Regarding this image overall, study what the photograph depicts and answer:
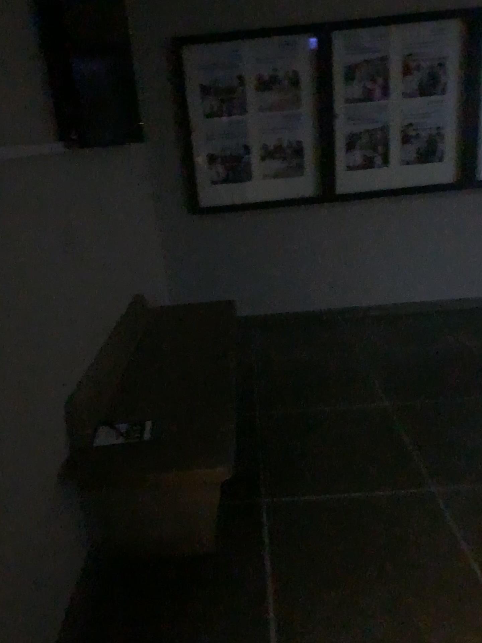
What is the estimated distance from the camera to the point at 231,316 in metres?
2.95

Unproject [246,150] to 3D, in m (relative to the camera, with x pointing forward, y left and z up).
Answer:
(3.69, -0.04, 1.13)

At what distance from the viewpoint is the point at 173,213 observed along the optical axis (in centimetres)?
383

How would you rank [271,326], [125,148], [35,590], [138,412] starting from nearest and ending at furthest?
[35,590]
[138,412]
[125,148]
[271,326]

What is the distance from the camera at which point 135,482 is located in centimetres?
165

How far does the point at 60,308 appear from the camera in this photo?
187 centimetres

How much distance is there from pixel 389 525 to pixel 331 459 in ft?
1.48

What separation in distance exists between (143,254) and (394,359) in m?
1.70

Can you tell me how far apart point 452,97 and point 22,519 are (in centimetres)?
356

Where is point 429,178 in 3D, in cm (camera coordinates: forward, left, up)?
(376, -134, 96)

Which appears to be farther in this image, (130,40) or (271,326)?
(271,326)

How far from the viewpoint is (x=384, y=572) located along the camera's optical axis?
175 centimetres

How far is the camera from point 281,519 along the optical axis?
2.03m

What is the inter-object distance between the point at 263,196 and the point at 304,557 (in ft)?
8.46

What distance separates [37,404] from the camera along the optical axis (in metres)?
1.59

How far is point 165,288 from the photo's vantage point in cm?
398

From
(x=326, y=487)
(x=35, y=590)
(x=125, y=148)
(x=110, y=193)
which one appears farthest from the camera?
(x=125, y=148)

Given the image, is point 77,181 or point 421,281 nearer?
point 77,181

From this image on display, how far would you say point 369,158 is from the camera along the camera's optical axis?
12.2 feet

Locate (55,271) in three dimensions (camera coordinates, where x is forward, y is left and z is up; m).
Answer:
(1.85, 0.64, 0.15)

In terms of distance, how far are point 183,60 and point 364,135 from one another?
1313 mm

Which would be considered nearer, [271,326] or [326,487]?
[326,487]

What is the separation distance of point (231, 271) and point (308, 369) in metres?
1.10
